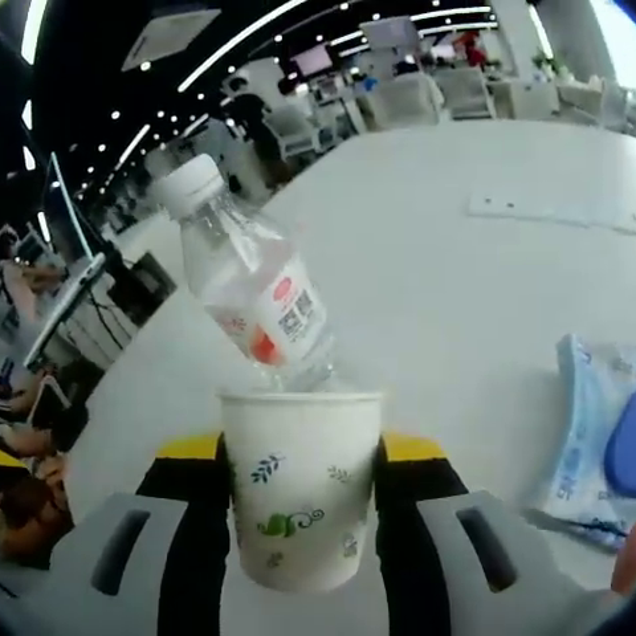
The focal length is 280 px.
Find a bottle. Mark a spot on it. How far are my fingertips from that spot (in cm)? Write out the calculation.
Where the fingertips would meet: pixel (322, 427), depth ≈ 12.8 cm
Bottle: pixel (253, 298), depth ≈ 13.2 cm
Ahead = object depth - fingertip depth = 13.2 - 12.8 = 0.4 cm
Right of the fingertips ≈ -3.3 cm
Down from the fingertips ≈ -6.2 cm
Straight-line distance = √(ahead² + right² + down²) = √(0.4² + (-3.3)² + (-6.2)²) = 7.0 cm
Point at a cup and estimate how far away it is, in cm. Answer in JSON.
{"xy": [300, 497], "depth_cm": 7.7}
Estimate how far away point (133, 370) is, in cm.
36.4
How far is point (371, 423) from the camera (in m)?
0.090
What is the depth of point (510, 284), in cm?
19.2
